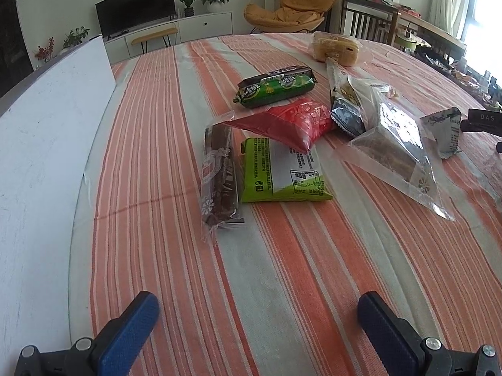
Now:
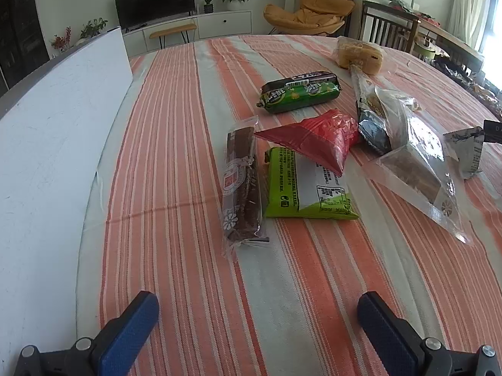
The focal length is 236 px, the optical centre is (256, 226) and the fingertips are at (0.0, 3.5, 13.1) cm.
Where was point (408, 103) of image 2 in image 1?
[383, 90]
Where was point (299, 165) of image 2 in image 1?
[273, 153]
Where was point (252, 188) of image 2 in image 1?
[228, 175]
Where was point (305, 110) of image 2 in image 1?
[280, 102]
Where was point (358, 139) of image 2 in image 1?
[331, 126]
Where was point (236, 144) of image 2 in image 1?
[213, 137]
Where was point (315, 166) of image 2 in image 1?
[288, 152]
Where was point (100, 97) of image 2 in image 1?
[85, 102]
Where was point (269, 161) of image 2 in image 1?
[245, 152]
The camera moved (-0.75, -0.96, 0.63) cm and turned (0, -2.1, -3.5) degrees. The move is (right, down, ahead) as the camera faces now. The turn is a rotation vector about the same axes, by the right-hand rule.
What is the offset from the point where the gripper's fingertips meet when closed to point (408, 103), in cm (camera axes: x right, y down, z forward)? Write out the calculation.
Match in image 1: (383, 90)
Lens distortion: too large to triangulate
Estimated depth ≈ 21.0 cm
Right of the camera ≈ 18.1 cm
Down from the camera ≈ -14.7 cm
From the fingertips = (right, down, depth) - fingertips = (18.1, -14.7, 21.0) - (0.0, 3.5, 13.1) = (18.1, -18.2, 7.9) cm
Between the fingers? no
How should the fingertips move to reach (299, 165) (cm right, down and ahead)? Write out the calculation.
Match in image 1: (273, 153)
Lens distortion: small
Without the rotation = (273, 153) rotated by (0, 2.1, 3.5) degrees = (286, 154)
Shift in x = 286 - 299 = -13 px
Pixels from centre = 286 - 256 = 30 px
Depth = (focal length * move right - pixels from centre * move ahead) / shift = (236 * (-0.75) - 30 * 0.63) / (-13) = (-177 - 18.9) / (-13) = -195.9 / (-13) = 15.1 cm
Right of the camera = (x - centre x) * depth / focal length = (299 - 256) * 15.1 / 236 = 2.8 cm
Down from the camera = (y - centre y) * depth / focal length = (165 - 226) * 15.1 / 236 = -3.9 cm
From the fingertips = (right, down, depth) - fingertips = (2.8, -3.9, 15.1) - (0.0, 3.5, 13.1) = (2.8, -7.4, 2.0) cm
Between the fingers? no
